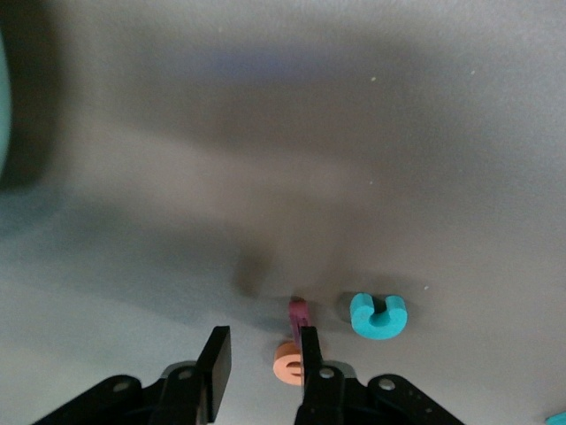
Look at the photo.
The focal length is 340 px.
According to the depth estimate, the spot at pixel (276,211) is 5 inches from the camera.
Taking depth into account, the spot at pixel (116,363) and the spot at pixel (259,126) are 6 inches apart.
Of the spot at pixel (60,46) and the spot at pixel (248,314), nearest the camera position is the spot at pixel (60,46).
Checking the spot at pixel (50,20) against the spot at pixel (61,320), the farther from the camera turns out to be the spot at pixel (61,320).
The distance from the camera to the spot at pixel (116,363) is 8 inches.
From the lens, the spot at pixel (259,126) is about 5 inches away.
